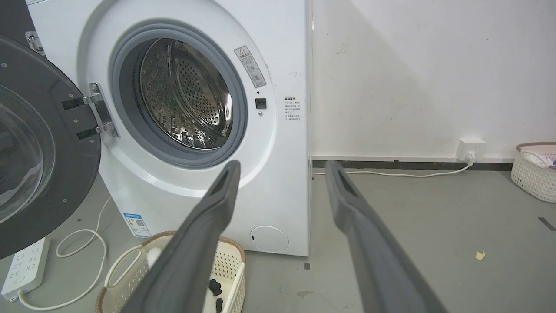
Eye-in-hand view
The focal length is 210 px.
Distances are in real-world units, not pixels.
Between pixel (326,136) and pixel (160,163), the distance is 71.0cm.
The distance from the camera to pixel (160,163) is 57.8cm.
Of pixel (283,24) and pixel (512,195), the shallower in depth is pixel (283,24).
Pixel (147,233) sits 71.1cm from the camera.
